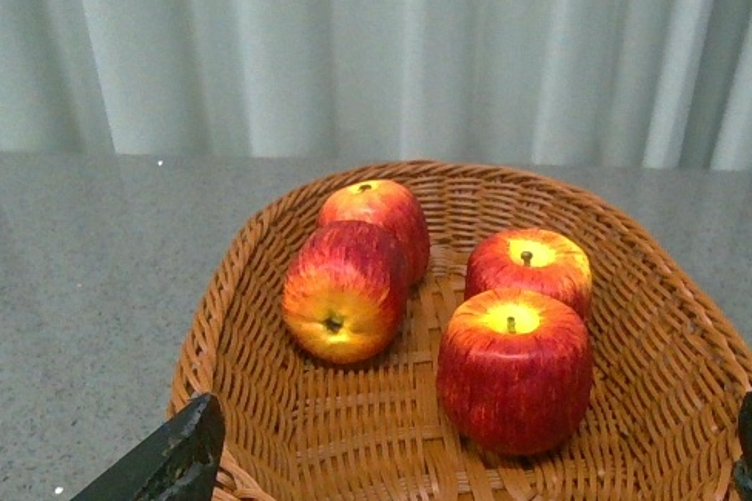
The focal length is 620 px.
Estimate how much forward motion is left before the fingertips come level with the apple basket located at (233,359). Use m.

0.139 m

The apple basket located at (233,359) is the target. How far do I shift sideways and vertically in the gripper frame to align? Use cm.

left: 8.9 cm / down: 9.9 cm

